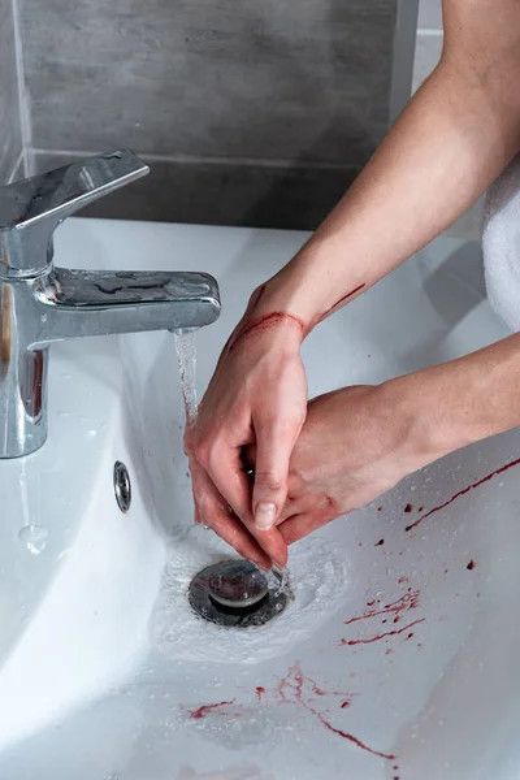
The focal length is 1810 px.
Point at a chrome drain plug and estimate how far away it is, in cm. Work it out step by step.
Location: (235, 594)
Edges: (189, 588), (286, 602)
Span in the image = sqrt((286 - 189)^2 + (602 - 588)^2) = 98 px
Physical span ≈ 6.2 cm
Distance = focal length * physical span / span in the image = 1810 * 6.2 / 98 = 114.5 cm
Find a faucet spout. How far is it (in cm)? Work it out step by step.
Location: (120, 303)
Edges: (35, 308), (219, 298)
Span in the image = sqrt((219 - 35)^2 + (308 - 298)^2) = 184 px
Physical span ≈ 10.8 cm
Distance = focal length * physical span / span in the image = 1810 * 10.8 / 184 = 106.2 cm
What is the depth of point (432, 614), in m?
1.112
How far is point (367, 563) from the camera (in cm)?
117.3
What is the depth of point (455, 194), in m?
1.195
